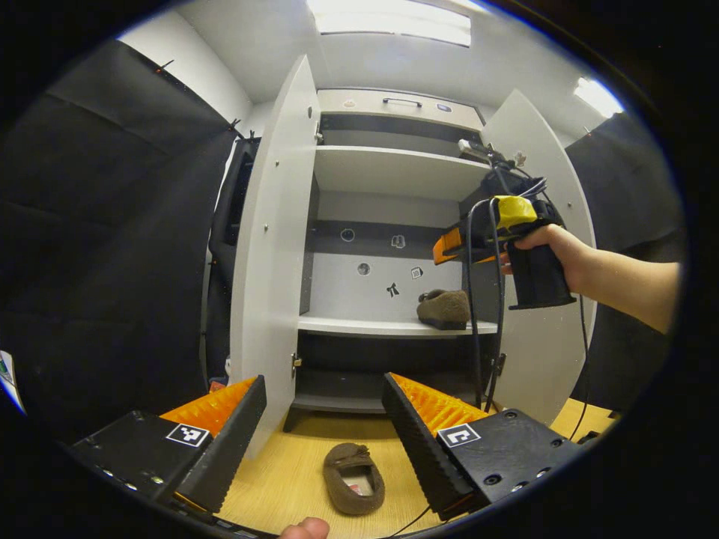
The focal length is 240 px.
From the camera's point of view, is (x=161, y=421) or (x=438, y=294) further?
(x=438, y=294)

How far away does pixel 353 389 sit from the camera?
493 mm

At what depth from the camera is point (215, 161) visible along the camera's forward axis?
94.0cm

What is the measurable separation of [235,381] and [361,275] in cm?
59.9

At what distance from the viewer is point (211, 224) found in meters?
0.996

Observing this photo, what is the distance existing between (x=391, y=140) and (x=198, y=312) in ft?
3.702

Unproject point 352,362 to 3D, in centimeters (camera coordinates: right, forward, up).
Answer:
(-1.4, 65.7, -31.1)

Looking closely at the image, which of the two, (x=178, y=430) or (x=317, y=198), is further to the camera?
(x=317, y=198)

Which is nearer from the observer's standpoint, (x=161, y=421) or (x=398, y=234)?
(x=161, y=421)

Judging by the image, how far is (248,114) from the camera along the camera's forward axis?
188.2 centimetres

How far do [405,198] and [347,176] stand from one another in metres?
0.232

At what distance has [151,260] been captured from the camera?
0.642 m

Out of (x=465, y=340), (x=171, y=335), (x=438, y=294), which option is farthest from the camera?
(x=171, y=335)

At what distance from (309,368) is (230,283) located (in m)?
0.659

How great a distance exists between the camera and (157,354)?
0.648m

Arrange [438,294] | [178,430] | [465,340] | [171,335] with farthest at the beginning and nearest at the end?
1. [171,335]
2. [465,340]
3. [438,294]
4. [178,430]

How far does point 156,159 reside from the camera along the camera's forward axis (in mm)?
566

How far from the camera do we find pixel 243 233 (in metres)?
0.210

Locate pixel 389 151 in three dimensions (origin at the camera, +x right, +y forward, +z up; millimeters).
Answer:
(82, 521, 327)

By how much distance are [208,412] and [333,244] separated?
711 mm

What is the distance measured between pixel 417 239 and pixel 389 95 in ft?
1.786

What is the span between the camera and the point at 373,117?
0.552 metres

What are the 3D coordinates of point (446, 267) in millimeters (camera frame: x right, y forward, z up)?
(298, 778, 8)
